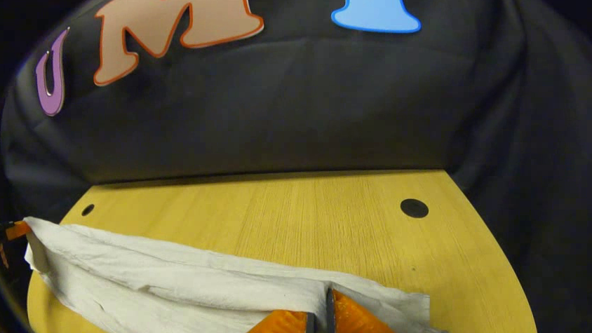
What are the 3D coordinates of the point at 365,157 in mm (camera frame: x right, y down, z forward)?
(146, -25, 466)

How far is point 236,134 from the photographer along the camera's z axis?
437mm

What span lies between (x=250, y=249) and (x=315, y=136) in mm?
265

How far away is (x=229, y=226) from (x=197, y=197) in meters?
0.152

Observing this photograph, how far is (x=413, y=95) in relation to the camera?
0.381 m

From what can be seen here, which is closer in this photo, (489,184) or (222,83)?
(222,83)

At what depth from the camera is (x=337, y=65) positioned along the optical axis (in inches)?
14.25

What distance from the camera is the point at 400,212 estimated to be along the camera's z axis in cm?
36.2

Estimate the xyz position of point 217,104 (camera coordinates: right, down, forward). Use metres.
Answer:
(-0.149, -0.137, 0.400)

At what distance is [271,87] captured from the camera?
1.267 ft

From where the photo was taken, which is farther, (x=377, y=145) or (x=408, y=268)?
(x=377, y=145)

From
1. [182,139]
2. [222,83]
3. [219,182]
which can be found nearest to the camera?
[222,83]

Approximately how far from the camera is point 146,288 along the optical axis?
181 mm

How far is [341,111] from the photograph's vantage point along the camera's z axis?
16.09 inches

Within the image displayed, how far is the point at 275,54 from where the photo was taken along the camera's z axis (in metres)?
0.352

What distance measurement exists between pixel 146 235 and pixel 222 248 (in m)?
0.199

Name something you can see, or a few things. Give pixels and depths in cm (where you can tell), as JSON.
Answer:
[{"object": "black cloth wall", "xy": [304, 109], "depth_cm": 40.8}, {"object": "table", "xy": [318, 221], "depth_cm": 36.8}, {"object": "trousers", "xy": [163, 284]}]

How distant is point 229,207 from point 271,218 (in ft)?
0.336
